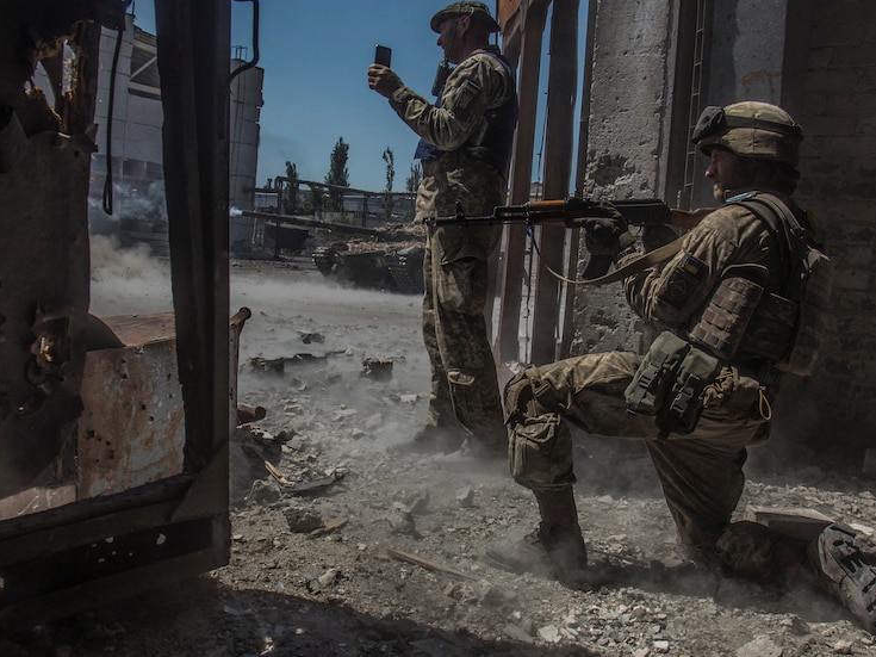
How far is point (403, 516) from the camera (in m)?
3.018
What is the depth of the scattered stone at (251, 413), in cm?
386.1
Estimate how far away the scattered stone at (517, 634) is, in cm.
228.5
